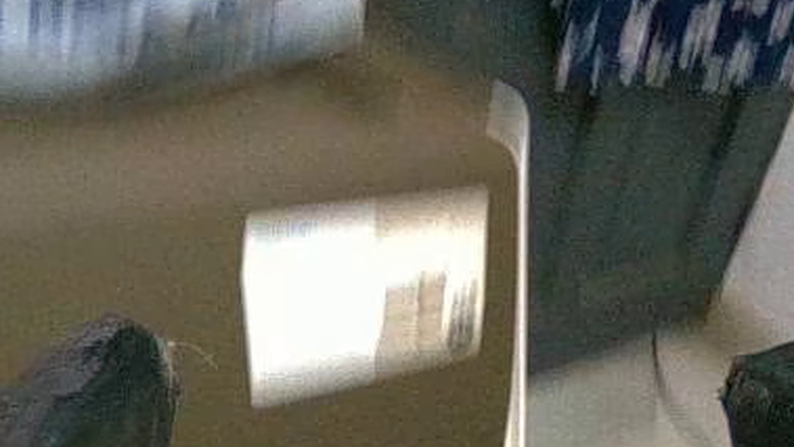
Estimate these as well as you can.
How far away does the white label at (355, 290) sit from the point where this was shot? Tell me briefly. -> 30.5 centimetres or so.
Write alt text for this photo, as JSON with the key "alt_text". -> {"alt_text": "A blurry close-up of a brown surface with a bright white label on it, and dark gripper tips at the lower edges."}
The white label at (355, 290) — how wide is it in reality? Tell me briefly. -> 6.7 centimetres, roughly.
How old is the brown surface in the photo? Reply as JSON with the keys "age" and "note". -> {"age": null, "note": "The photo can't show how old the surface is."}
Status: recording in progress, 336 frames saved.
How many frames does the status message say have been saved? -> 336 frames
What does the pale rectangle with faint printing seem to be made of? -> Probably paper or thin plastic
